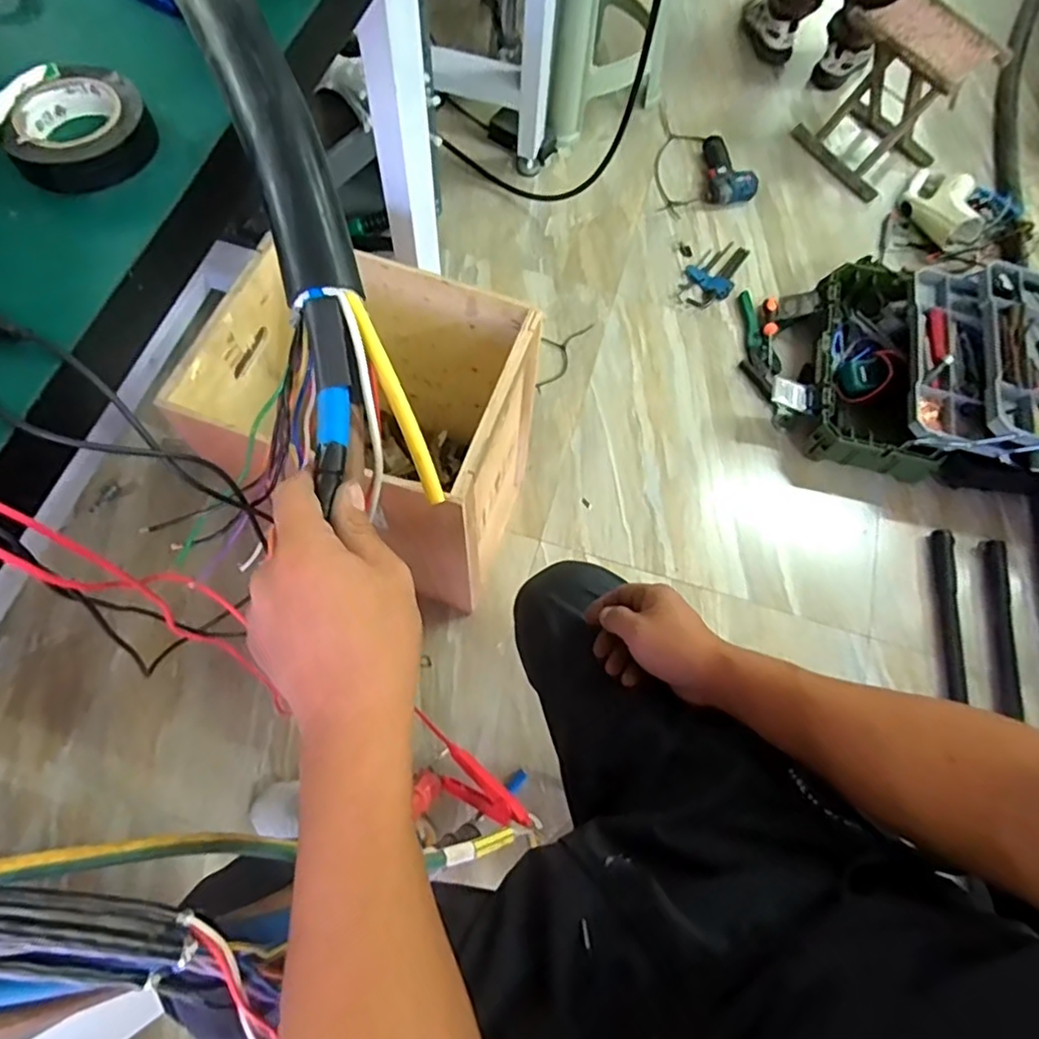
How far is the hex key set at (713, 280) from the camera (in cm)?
146.0
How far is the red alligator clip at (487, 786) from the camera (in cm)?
43.5
